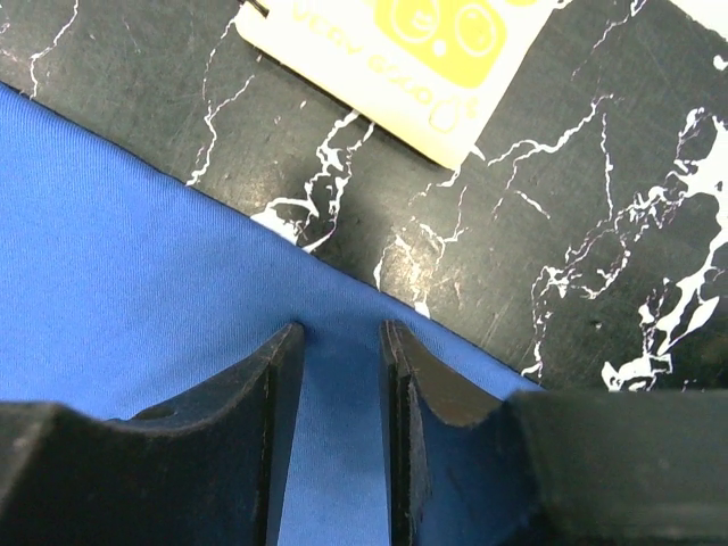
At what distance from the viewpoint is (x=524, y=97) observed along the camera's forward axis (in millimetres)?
148

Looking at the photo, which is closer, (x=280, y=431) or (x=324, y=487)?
(x=280, y=431)

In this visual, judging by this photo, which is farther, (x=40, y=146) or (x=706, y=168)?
(x=706, y=168)

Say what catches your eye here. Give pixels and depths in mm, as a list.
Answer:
- cloth [114,250]: 138 mm

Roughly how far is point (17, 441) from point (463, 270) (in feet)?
0.454

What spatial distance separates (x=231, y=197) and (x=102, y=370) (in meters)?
0.070

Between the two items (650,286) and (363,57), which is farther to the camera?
(650,286)

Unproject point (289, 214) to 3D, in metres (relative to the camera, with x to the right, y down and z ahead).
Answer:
(-0.025, -0.021, 0.147)

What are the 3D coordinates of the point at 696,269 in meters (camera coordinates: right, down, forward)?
(0.123, -0.003, 0.164)

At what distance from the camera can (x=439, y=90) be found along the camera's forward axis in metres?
0.134

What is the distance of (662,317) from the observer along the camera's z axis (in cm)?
16.6

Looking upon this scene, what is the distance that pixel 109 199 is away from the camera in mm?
136

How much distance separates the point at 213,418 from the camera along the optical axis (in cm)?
6.5

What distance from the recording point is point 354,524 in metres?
0.162

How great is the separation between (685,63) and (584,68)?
0.036 m

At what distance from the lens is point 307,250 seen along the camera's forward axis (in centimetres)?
14.9

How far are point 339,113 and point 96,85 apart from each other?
0.244ft

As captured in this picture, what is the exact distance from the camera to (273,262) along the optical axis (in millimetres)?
144
